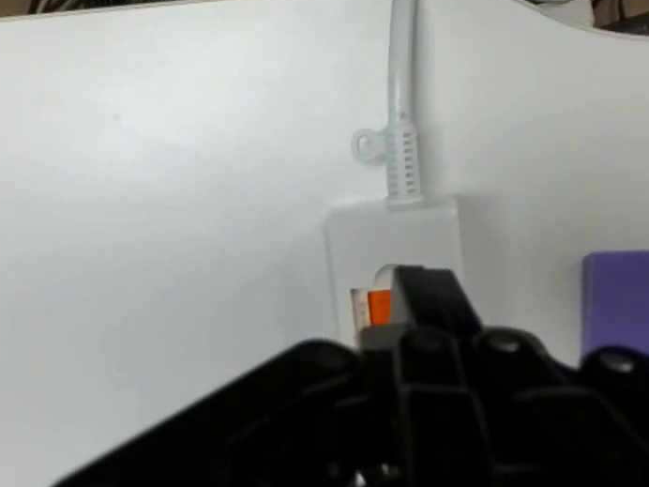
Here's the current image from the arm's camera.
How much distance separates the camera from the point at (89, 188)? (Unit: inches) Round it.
Approximately 11 in.
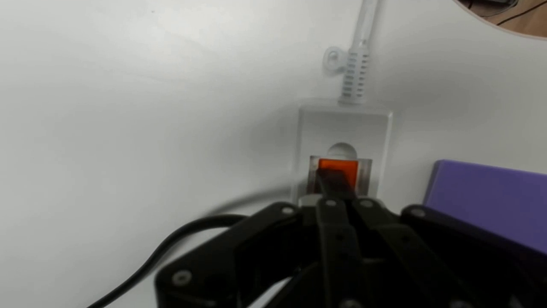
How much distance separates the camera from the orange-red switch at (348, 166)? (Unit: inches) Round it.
Approximately 6 in.
